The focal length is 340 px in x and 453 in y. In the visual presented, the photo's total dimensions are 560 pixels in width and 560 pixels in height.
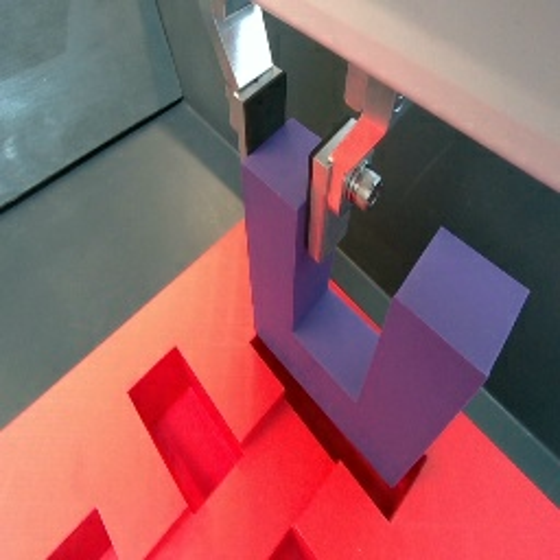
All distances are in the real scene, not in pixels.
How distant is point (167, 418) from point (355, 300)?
6.37 inches

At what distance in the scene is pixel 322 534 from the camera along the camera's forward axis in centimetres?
16.1

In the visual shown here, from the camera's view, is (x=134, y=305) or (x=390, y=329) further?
(x=134, y=305)

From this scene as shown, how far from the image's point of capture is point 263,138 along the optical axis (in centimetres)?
14.4

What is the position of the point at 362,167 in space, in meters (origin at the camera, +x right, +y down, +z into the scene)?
(0.030, -0.028, 0.114)

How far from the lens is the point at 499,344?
4.06 inches

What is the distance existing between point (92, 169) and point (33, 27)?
4.76 inches

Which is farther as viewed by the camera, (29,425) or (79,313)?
(79,313)

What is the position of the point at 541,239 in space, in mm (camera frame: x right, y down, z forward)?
(158, -18, 200)

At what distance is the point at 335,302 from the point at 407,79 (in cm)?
12.8

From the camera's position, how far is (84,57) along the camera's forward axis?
0.373 meters

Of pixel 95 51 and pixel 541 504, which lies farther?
pixel 95 51

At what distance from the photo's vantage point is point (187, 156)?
1.235 ft

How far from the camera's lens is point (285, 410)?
0.199 meters

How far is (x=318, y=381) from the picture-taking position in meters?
0.185

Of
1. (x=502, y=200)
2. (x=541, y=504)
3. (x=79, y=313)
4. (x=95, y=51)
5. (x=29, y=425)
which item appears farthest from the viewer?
(x=95, y=51)

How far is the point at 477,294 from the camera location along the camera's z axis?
4.37 inches

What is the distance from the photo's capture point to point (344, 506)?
0.166 meters

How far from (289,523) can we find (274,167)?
0.435 ft

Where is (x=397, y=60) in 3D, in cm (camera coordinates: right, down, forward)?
(2.5, -3.4, 7.0)

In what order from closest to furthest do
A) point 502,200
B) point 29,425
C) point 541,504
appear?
point 541,504, point 29,425, point 502,200

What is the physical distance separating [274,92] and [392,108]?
0.053 m
